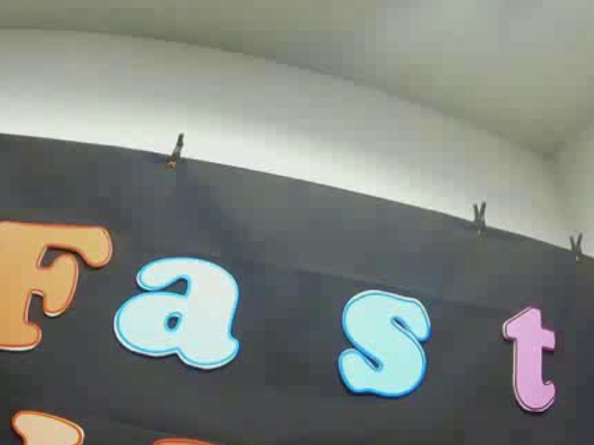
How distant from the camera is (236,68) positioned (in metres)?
2.231

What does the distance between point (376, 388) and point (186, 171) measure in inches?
24.89

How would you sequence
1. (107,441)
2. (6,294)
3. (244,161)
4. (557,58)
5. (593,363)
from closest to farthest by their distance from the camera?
(107,441) → (6,294) → (593,363) → (244,161) → (557,58)

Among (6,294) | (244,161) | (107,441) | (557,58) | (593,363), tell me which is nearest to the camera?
(107,441)

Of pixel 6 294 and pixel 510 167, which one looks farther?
pixel 510 167

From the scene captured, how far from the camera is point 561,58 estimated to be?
2.198m

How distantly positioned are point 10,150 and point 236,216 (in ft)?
1.898

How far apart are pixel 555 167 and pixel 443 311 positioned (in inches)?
99.23

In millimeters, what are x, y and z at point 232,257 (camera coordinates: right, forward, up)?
(-121, 822, -73)

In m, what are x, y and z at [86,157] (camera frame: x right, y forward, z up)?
(-0.463, 0.911, 0.182)

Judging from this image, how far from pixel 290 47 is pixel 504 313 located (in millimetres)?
2090

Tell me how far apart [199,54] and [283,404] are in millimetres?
2144

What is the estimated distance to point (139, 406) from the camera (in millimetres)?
607

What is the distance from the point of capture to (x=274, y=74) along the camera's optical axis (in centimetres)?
228.5

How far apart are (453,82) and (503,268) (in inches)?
77.75

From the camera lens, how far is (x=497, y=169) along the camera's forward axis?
2.438m

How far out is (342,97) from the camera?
233.0cm

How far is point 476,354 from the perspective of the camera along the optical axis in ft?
2.642

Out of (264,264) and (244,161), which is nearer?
(264,264)

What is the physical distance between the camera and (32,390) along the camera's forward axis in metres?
0.577

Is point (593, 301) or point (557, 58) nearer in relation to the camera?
point (593, 301)

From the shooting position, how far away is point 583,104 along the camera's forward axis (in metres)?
2.430

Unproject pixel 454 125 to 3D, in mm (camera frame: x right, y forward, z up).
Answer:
(962, 2546, 695)
